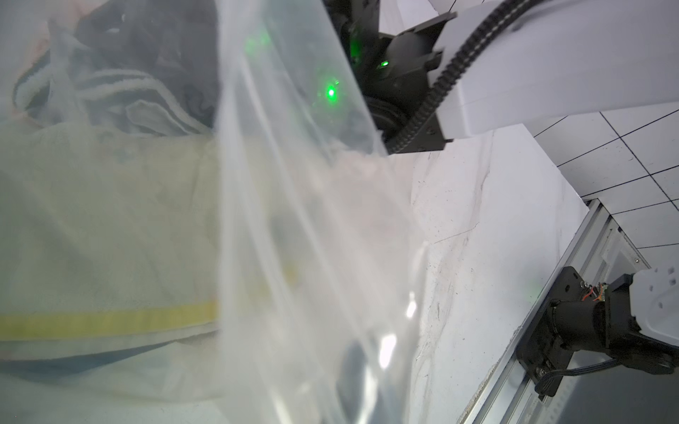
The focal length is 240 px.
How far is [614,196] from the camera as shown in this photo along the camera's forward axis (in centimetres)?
48.2

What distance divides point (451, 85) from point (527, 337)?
0.372 m

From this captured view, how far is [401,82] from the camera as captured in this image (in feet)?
0.481

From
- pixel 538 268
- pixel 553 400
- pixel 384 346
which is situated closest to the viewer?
pixel 384 346

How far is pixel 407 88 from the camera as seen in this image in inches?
5.79

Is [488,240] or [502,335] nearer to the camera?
[502,335]

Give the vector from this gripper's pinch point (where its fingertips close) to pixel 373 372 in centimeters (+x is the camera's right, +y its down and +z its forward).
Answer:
(0.8, -0.4, -2.2)

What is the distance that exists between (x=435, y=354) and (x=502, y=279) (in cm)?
16.1

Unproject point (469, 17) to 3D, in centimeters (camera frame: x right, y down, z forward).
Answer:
(7.1, -10.7, 14.0)

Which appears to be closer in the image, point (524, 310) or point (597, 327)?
point (597, 327)

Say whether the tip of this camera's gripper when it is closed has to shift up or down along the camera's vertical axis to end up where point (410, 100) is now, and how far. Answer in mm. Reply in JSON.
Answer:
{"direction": "up", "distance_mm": 117}

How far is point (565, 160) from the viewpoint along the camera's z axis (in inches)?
20.16

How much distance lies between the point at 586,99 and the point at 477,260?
28.9 centimetres

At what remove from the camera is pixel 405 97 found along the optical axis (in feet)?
0.498

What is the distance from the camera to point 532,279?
15.22 inches

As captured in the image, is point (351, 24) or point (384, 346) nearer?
point (351, 24)

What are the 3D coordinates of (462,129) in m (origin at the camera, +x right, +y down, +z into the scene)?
(0.070, -0.048, 0.147)

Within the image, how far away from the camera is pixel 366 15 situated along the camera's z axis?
0.496 feet

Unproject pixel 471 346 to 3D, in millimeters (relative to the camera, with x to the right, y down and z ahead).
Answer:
(164, 168, 319)

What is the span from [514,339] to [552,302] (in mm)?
90

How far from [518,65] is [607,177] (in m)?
0.562

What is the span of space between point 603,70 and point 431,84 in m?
0.072

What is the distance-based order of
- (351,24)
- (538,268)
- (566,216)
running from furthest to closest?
(566,216)
(538,268)
(351,24)

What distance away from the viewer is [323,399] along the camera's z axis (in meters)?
0.246

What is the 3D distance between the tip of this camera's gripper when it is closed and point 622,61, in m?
0.159

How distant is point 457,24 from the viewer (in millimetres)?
142

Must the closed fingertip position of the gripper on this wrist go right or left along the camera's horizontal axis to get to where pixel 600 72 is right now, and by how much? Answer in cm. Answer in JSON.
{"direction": "right", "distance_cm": 11.1}
